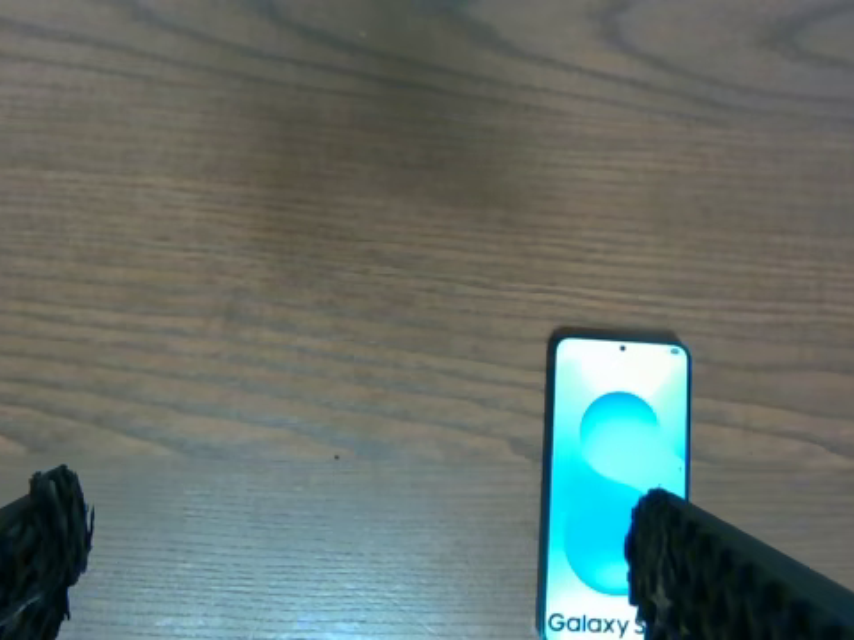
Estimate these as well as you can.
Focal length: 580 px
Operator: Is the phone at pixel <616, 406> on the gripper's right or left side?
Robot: Right, that's it.
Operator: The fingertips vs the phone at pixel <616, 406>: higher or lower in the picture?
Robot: In the picture, the fingertips appear lower than the phone at pixel <616, 406>.
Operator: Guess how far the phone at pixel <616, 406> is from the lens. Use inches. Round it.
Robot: Maybe 12 in.
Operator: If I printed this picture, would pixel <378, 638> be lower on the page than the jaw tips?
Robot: Yes.
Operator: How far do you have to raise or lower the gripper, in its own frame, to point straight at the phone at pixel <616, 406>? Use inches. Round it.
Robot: It's 4 in down in the gripper's frame.
